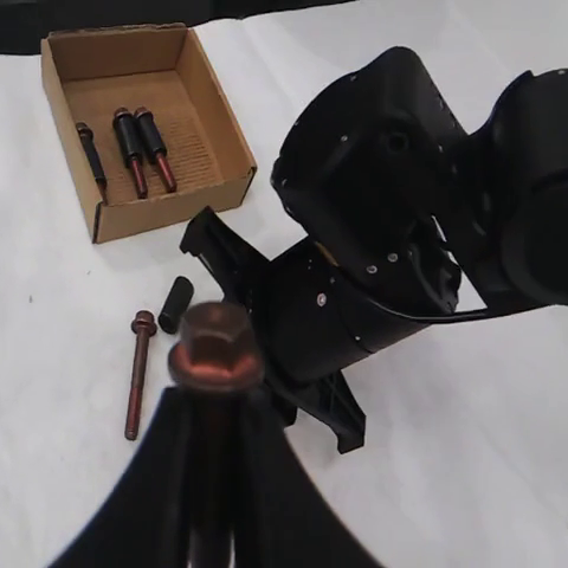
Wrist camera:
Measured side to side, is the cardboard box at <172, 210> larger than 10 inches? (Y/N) N
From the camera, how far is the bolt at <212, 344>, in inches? approx. 3.9 inches
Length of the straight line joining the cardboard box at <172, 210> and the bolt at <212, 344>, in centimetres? approx. 31.2 centimetres
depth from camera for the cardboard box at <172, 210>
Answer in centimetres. approx. 40.8 centimetres
